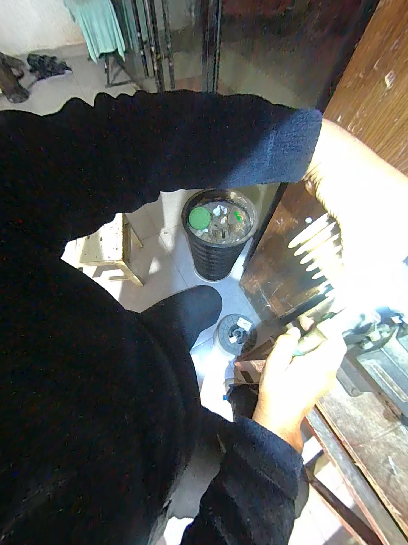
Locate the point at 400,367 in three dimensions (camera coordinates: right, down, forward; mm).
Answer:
(235, 114, 232)

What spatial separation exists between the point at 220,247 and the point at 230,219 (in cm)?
22.9

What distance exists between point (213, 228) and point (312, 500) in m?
1.29

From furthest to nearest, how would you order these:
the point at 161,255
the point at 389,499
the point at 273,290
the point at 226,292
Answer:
the point at 161,255 → the point at 226,292 → the point at 273,290 → the point at 389,499

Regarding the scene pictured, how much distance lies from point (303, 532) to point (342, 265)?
1.23 m

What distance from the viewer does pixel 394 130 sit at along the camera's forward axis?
1.023 ft

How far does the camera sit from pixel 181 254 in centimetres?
133.5

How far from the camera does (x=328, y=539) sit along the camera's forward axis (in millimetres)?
759

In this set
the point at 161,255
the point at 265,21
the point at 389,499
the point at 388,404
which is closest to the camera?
the point at 265,21

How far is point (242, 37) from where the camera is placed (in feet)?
0.78

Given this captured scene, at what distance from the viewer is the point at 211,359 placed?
104.7 centimetres

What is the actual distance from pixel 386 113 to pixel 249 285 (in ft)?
2.71

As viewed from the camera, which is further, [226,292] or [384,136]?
[226,292]

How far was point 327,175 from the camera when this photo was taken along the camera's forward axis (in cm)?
20.0

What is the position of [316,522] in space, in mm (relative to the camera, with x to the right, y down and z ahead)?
(462, 1029, 799)

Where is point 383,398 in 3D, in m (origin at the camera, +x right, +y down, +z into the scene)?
(0.316, 0.221, 0.343)

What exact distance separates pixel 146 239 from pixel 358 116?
123.1 cm

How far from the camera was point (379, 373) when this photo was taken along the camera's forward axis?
0.25 m

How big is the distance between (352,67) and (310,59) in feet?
0.24

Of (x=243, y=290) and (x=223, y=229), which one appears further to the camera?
(x=243, y=290)

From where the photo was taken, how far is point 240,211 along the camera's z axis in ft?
3.20

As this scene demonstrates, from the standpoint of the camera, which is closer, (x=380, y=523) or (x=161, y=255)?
(x=380, y=523)

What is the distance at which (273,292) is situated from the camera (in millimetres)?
874
